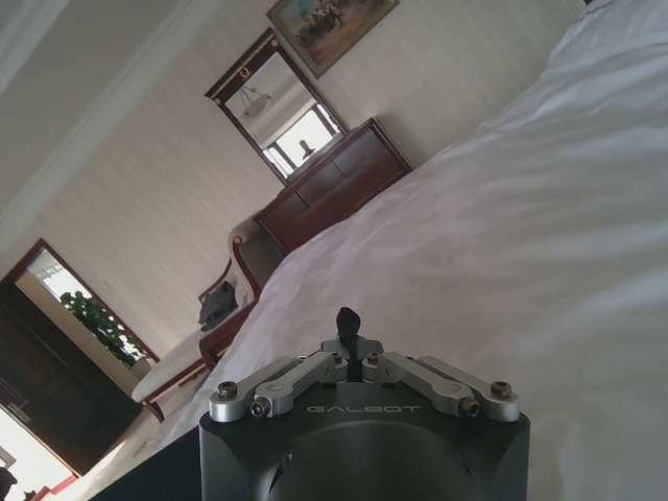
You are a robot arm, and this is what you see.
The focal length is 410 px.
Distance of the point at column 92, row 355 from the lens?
about 460.5cm
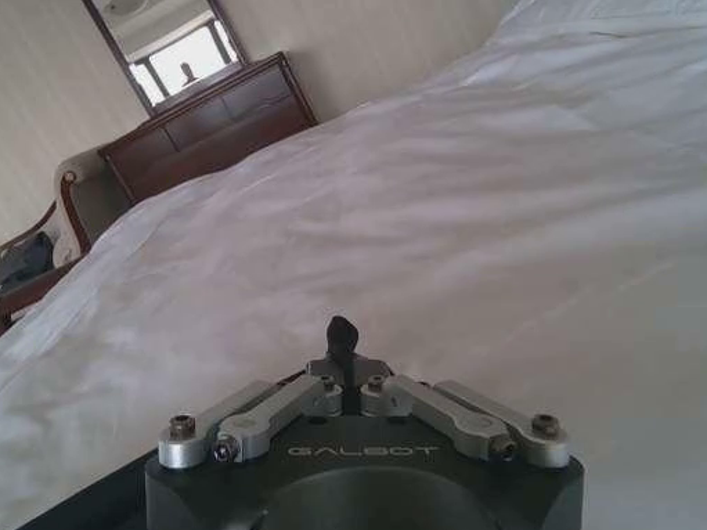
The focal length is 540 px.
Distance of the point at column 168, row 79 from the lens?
about 315.5cm
